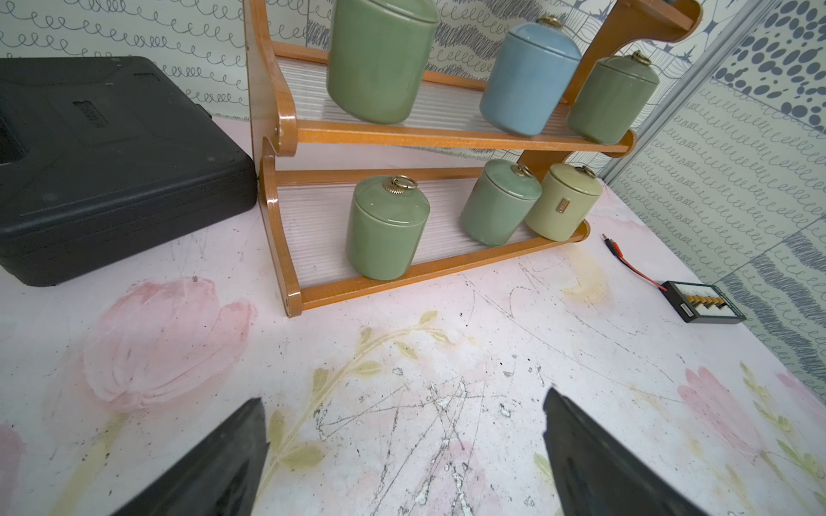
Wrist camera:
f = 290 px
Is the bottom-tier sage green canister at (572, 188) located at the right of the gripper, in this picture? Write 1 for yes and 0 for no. 1
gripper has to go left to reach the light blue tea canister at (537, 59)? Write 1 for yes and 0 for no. 0
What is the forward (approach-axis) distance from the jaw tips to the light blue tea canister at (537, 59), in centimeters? About 24cm
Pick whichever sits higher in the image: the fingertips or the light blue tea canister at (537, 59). The light blue tea canister at (537, 59)
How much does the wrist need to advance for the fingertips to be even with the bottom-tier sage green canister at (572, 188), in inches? About 13in
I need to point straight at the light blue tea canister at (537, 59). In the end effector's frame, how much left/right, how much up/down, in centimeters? Right by 12cm and up by 11cm
